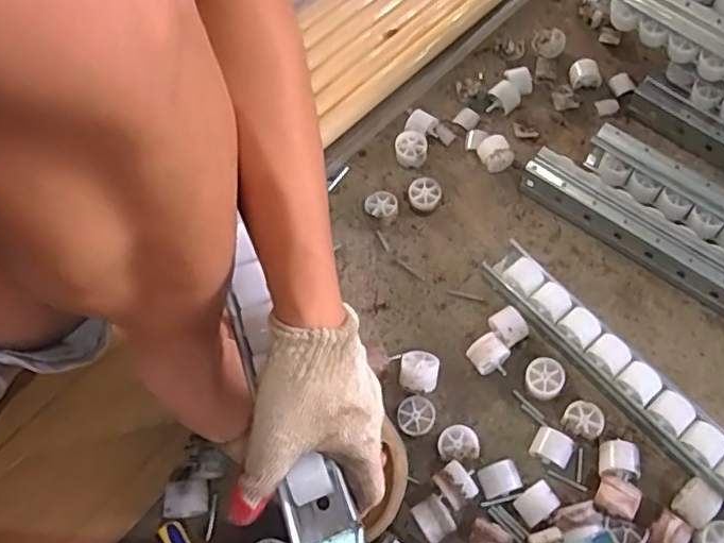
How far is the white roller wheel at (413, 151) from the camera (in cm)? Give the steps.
Endpoints: (410, 130), (410, 168)
Real size ≈ 4.3 cm
Apparent size = 168 - 130 = 38 px
Focal length ≈ 590 px
Depth = focal length × real size / apparent size = 590 × 4.3 / 38 = 66.8 cm
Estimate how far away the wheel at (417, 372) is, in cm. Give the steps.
Endpoints: (419, 350), (419, 393)
Real size ≈ 4.0 cm
Apparent size = 393 - 350 = 43 px
Depth = focal length × real size / apparent size = 590 × 4.0 / 43 = 54.9 cm
